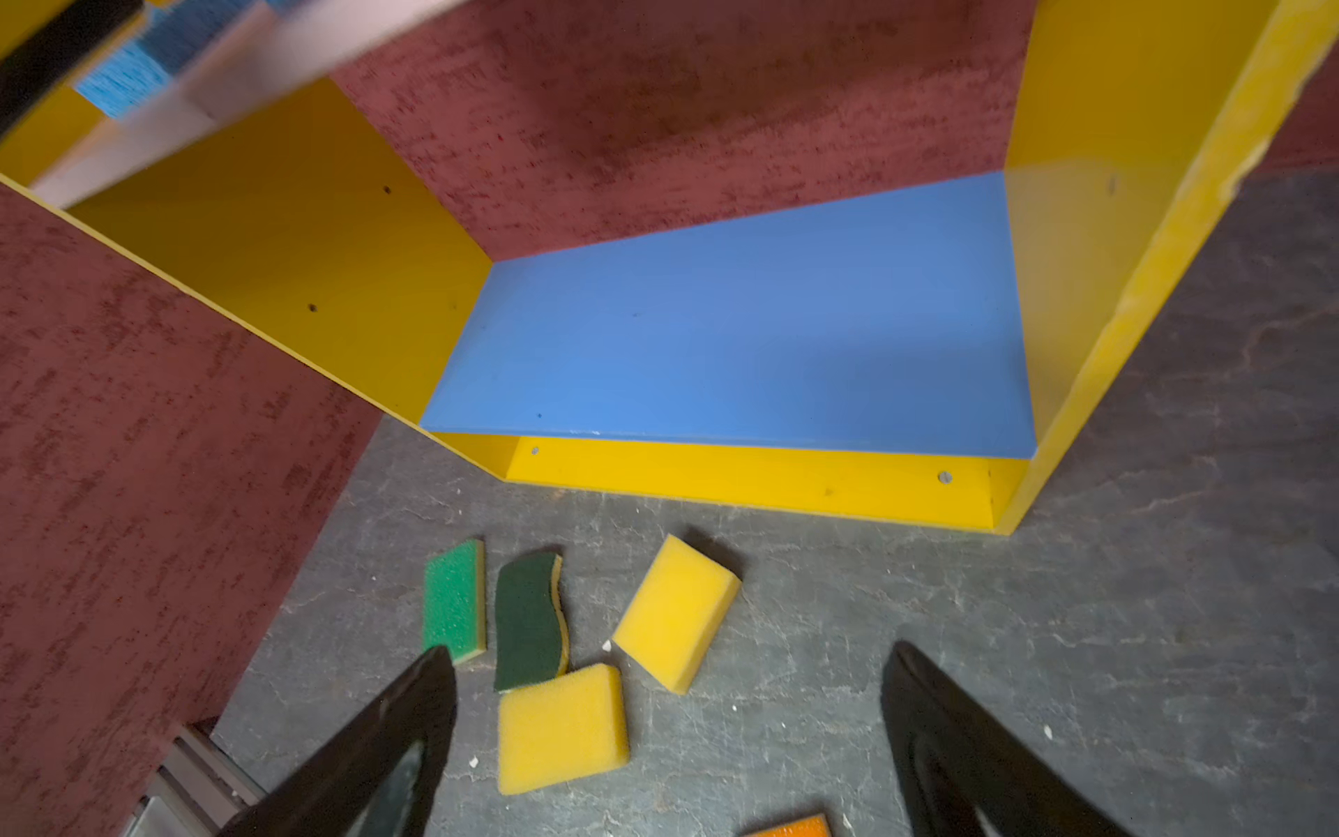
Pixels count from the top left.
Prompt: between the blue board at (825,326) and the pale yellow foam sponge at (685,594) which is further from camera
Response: The pale yellow foam sponge.

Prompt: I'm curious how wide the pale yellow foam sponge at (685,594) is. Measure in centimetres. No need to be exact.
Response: 7 cm.

